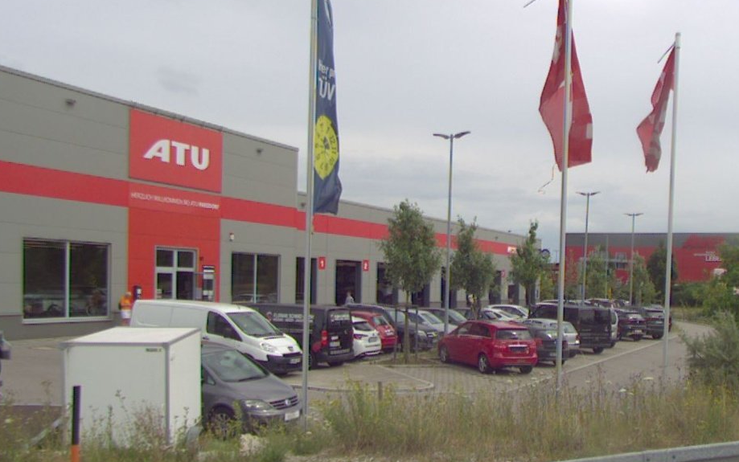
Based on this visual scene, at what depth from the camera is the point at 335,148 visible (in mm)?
14185

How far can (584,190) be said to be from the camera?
152 feet

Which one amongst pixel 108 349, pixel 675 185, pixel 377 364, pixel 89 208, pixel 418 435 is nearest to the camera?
pixel 418 435

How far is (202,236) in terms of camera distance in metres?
37.0

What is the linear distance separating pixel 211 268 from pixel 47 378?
29.9 metres

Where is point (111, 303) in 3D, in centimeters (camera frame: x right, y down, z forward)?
(-1008, 280, 3244)

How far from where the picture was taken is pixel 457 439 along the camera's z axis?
852 centimetres

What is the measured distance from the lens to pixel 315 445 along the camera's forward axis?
10.4 metres

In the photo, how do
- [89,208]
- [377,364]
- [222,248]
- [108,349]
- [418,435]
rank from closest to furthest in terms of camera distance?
[418,435], [108,349], [377,364], [89,208], [222,248]

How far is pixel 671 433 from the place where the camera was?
882 centimetres

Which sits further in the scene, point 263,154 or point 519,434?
point 263,154

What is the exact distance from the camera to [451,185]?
29669mm

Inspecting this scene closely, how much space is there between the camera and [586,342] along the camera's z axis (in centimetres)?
3244

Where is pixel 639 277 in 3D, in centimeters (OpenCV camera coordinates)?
(2094, 343, 6004)

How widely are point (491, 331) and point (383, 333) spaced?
17.2ft

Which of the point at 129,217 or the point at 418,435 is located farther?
the point at 129,217

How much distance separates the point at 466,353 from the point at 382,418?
58.9 ft

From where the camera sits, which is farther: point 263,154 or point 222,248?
point 263,154

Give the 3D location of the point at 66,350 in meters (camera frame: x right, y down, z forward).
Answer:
(-4.02, 1.56, 10.99)

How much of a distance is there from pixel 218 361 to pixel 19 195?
1610cm

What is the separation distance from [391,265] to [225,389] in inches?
488

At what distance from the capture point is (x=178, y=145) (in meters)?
35.8

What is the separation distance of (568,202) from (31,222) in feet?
73.2
